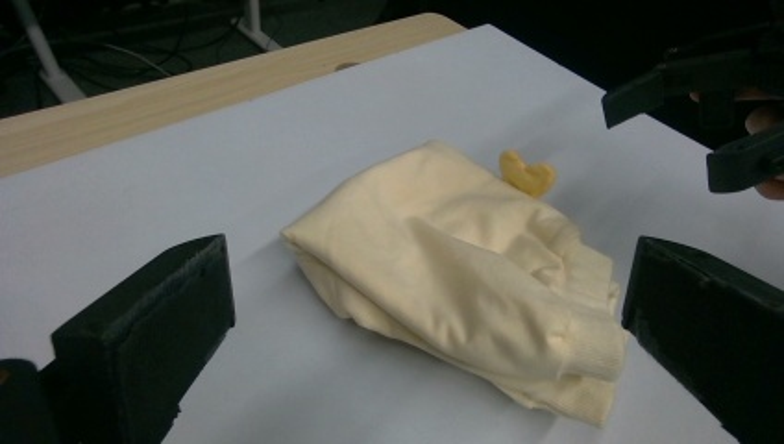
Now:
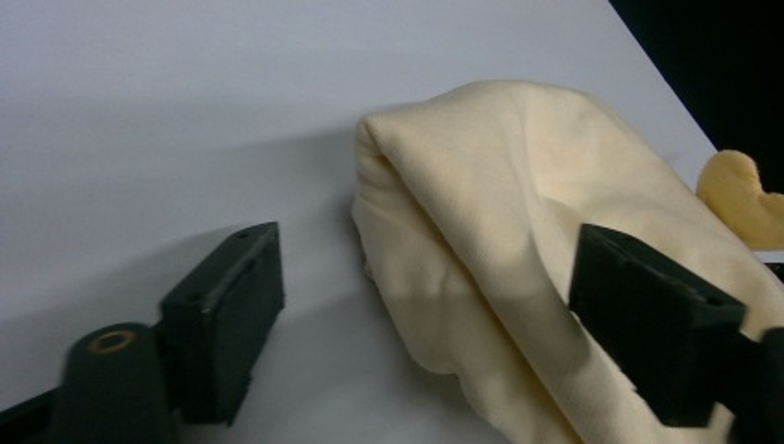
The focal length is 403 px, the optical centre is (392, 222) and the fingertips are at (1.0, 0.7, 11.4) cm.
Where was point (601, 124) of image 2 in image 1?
[436, 161]
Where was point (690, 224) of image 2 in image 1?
[493, 199]
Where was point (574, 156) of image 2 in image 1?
[420, 188]
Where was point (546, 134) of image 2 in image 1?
[396, 185]
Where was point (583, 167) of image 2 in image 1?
[428, 191]
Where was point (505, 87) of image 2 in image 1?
[357, 178]
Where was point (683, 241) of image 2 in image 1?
[489, 210]
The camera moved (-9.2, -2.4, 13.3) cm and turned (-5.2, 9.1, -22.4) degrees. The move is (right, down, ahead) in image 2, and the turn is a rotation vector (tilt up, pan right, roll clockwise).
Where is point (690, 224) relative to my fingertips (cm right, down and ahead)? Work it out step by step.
Same point in image 1: (493, 199)
Lens distortion: small
Corrected for the turn = (493, 199) rotated by (5.2, -9.1, 22.4) degrees = (437, 191)
Disparity in x = 437 - 690 = -253 px
Pixels from centre = 437 - 392 = 45 px
Depth = (focal length * move right - pixels from centre * move ahead) / disparity = (403 * (-9.2) - 45 * 13.3) / (-253) = (-3707.6 - 598.5) / (-253) = -4306.1 / (-253) = 17.0 cm
Right of the camera = (x - centre x) * depth / focal length = (690 - 392) * 17.0 / 403 = 12.6 cm
Down from the camera = (y - centre y) * depth / focal length = (224 - 222) * 17.0 / 403 = 0.1 cm
From the fingertips = (right, down, depth) - fingertips = (12.6, 0.1, 17.0) - (1.0, 0.7, 11.4) = (11.6, -0.6, 5.6) cm
Is that point where the fingertips would close? no
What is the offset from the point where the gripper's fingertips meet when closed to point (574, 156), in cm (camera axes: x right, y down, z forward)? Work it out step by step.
Same point in image 1: (420, 188)
Lens distortion: small
Corrected for the turn = (420, 188) rotated by (5.2, -9.1, 22.4) degrees = (376, 153)
Disparity in x = 376 - 574 = -198 px
Pixels from centre = 376 - 392 = -16 px
Depth = (focal length * move right - pixels from centre * move ahead) / disparity = (403 * (-9.2) - (-16) * 13.3) / (-198) = (-3707.6 - (-212.8)) / (-198) = -3494.8 / (-198) = 17.7 cm
Right of the camera = (x - centre x) * depth / focal length = (574 - 392) * 17.7 / 403 = 8.0 cm
Down from the camera = (y - centre y) * depth / focal length = (156 - 222) * 17.7 / 403 = -2.9 cm
From the fingertips = (right, down, depth) - fingertips = (8.0, -2.9, 17.7) - (1.0, 0.7, 11.4) = (7.0, -3.6, 6.3) cm
Is that point where the fingertips would close? no
